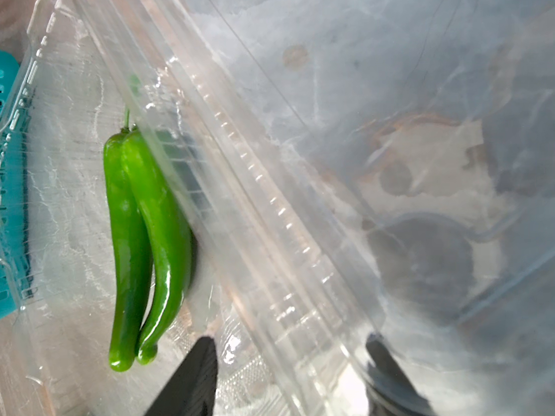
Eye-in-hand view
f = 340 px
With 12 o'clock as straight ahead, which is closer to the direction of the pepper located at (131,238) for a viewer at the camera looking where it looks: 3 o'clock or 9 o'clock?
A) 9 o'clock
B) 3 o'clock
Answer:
A) 9 o'clock
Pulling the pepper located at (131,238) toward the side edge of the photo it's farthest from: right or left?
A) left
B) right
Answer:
B) right
